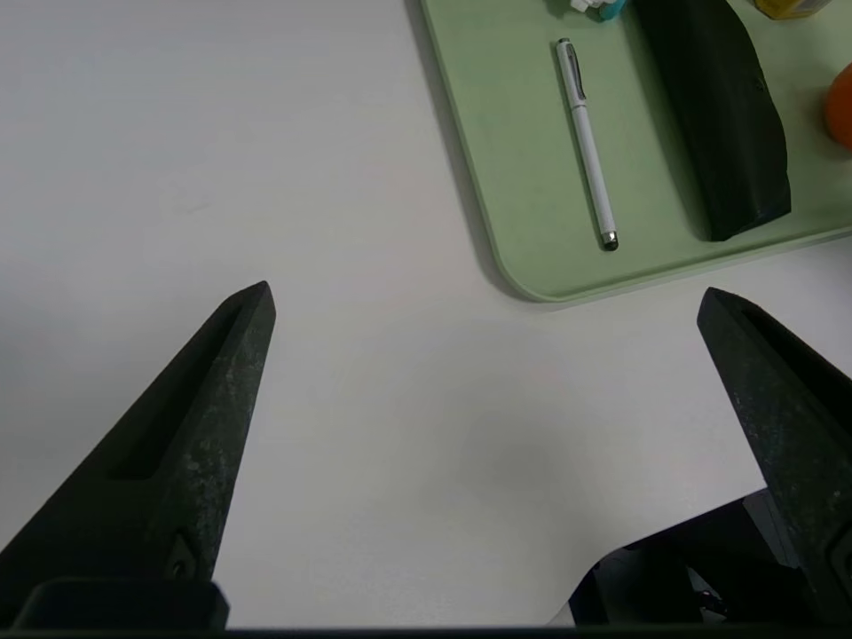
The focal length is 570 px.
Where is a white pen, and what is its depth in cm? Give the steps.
Location: (567, 56)
Edge pixels: (562, 38), (611, 250)
Span in pixels = √((611 - 562)² + (250 - 38)²) = 218 px
Actual span ≈ 13.9 cm
Distance = focal length × actual span / span in pixels = 570 × 13.9 / 218 = 36.3 cm
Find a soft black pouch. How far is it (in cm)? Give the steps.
Location: (693, 29)
Edge pixels: (677, 120), (766, 91)
Span in pixels = √((766 - 677)² + (120 - 91)²) = 94 px
Actual span ≈ 5.9 cm
Distance = focal length × actual span / span in pixels = 570 × 5.9 / 94 = 35.8 cm
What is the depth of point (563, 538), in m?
0.312
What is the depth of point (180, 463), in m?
0.076
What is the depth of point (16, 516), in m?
0.248
